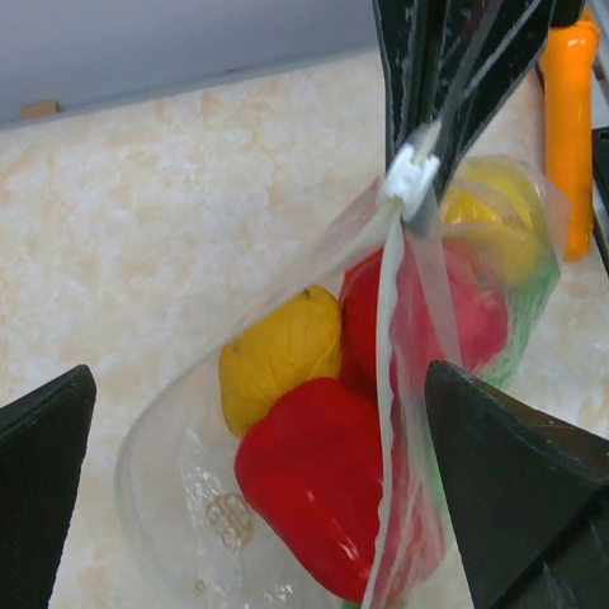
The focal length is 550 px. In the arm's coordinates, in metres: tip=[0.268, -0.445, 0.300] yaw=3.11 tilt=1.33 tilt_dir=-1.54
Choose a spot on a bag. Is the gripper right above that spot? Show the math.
Bag: at (282, 494)
Where the gripper would land: (314, 440)
Gap right in the picture ≈ -0.014 m
Gap up in the picture ≈ -0.019 m
Picture right, in the arm's axes = (cos(yaw), sin(yaw)) = (cos(3.11), sin(3.11)) = (-1.000, 0.032)
Picture up, in the arm's axes = (-sin(yaw), cos(yaw)) = (-0.032, -1.000)
Move = gap right × picture right + gap up × picture up = -0.014 × (-1.000, 0.032) + (-0.019) × (-0.032, -1.000) = (0.015, 0.019) m
Target = tip + move = (0.268, -0.445) + (0.015, 0.019) = (0.283, -0.426) m
Length of the move = √(0.015² + 0.019²) = 0.024 m
Lined up (within 0.02 m)? 0.024 ≥ 0.02, so no
